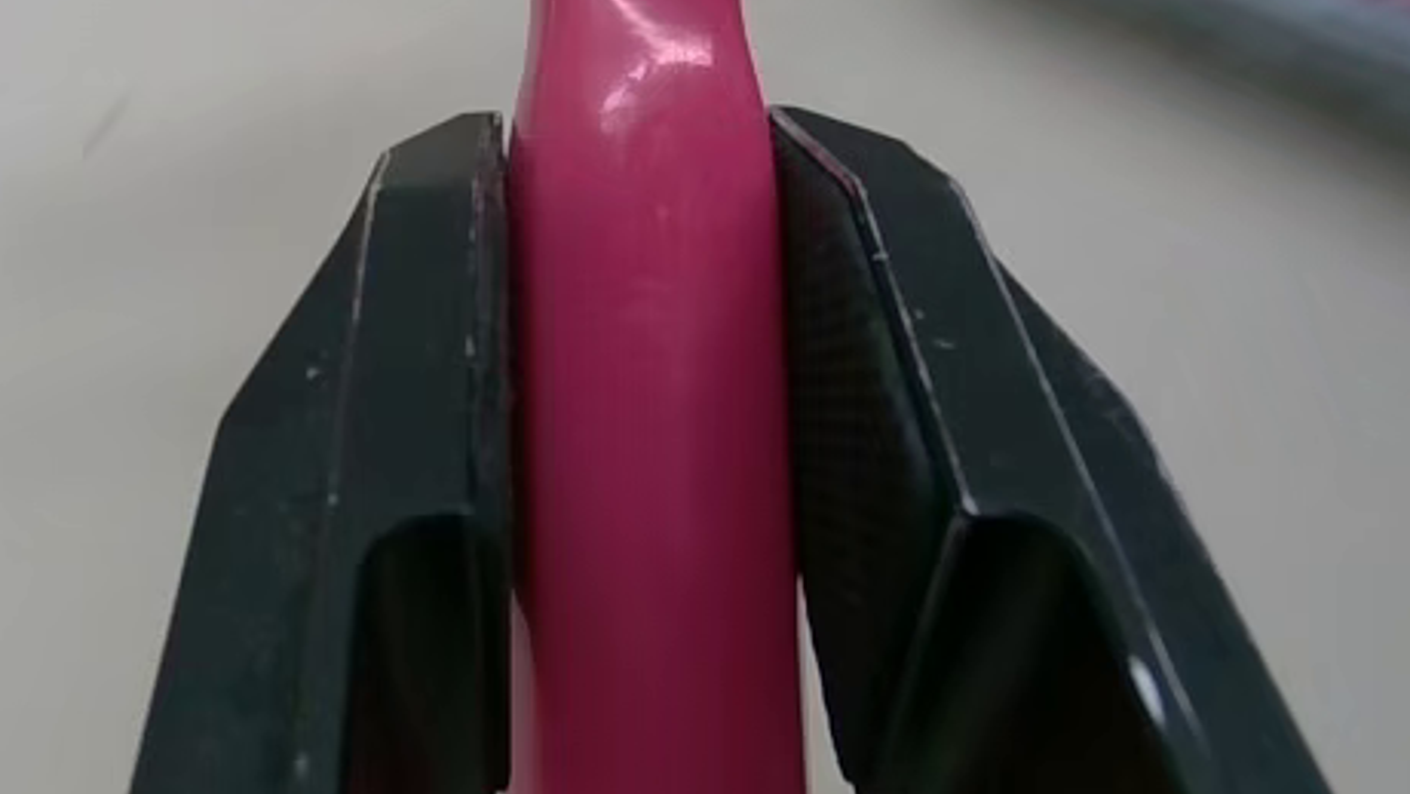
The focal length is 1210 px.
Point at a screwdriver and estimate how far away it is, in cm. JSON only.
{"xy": [657, 758], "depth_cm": 7.1}
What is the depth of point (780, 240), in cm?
8.4
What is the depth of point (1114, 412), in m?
0.062
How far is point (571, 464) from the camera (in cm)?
7.6
